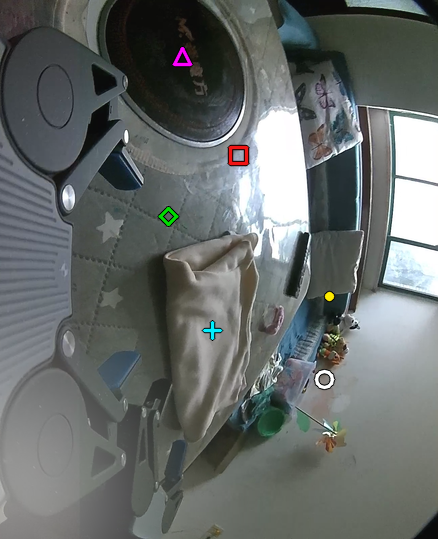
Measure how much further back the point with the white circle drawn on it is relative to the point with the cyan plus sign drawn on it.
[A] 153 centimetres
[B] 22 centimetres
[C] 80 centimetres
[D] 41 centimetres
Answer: A
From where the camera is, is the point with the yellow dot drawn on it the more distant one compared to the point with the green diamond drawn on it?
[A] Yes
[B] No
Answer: A
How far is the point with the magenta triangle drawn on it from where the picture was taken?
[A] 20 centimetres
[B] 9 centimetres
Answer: A
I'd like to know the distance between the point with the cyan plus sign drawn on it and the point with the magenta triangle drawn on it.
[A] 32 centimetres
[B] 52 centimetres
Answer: A
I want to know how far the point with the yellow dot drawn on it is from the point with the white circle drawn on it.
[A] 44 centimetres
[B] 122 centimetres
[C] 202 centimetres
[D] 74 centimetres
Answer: D
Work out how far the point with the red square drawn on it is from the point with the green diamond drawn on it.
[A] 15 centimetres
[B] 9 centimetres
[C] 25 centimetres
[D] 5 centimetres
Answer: A
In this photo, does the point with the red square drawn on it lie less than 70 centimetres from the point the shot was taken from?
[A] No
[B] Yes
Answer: B
